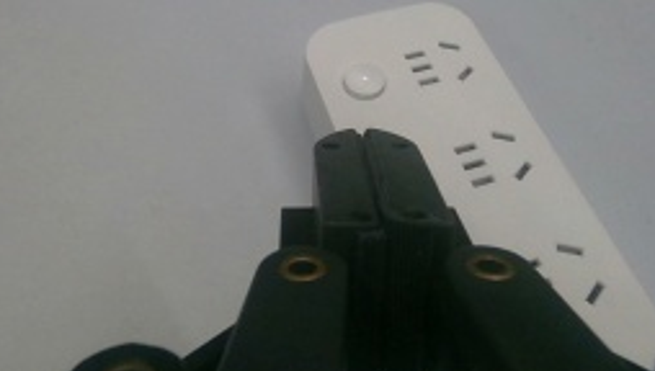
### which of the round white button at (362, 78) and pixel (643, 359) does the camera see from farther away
the round white button at (362, 78)

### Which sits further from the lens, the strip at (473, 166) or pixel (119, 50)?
pixel (119, 50)

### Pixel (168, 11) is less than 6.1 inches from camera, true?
no

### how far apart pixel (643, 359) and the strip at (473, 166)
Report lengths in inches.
~2.7 inches

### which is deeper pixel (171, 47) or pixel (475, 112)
pixel (171, 47)

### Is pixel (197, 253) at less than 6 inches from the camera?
no

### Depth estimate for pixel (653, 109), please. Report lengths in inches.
~9.3 inches

